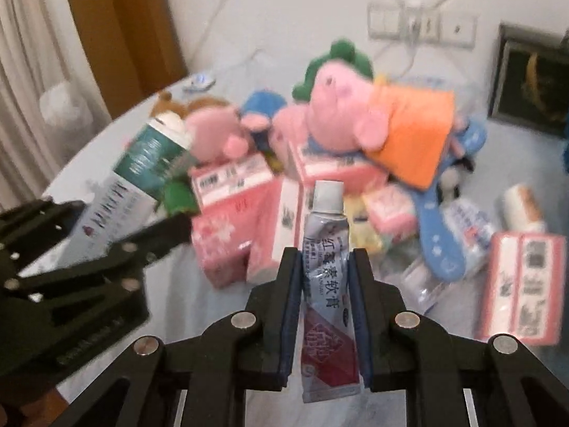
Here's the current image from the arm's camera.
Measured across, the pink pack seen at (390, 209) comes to 2.2 in.
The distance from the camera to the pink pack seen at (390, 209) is 15.1 in.
